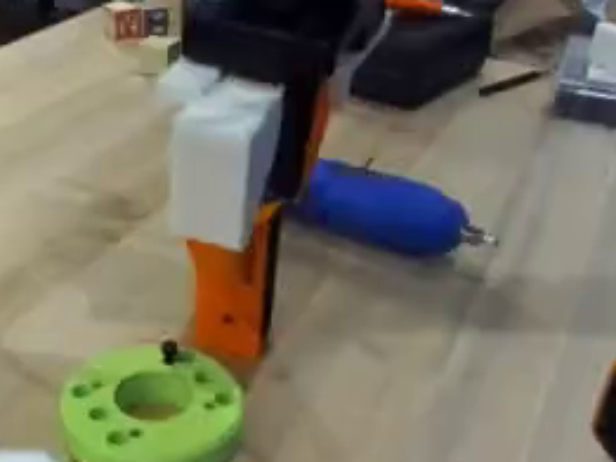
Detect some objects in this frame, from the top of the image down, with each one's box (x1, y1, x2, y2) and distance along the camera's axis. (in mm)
wooden letter block: [101, 0, 146, 42], 915 mm
wooden letter block: [144, 7, 177, 38], 931 mm
wooden letter block: [135, 38, 182, 75], 827 mm
white plastic part: [156, 59, 219, 108], 355 mm
white plastic part: [170, 80, 283, 252], 325 mm
blue screwdriver: [288, 160, 498, 259], 549 mm

